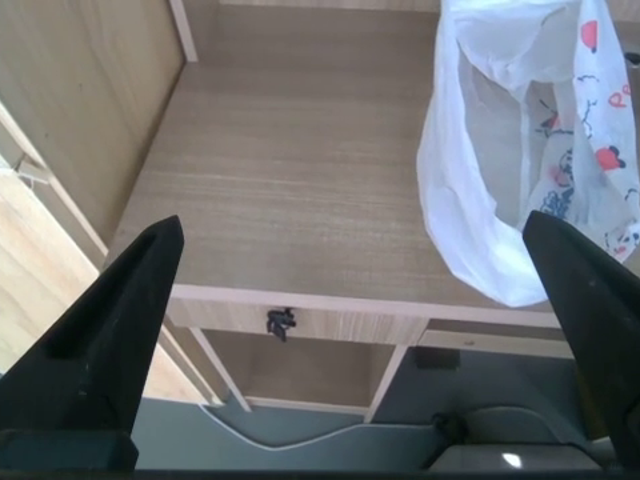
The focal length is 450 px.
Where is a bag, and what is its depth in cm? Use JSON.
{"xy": [528, 142], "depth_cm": 47.8}
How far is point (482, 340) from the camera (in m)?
0.481
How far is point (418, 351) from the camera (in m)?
1.069
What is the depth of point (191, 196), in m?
0.445
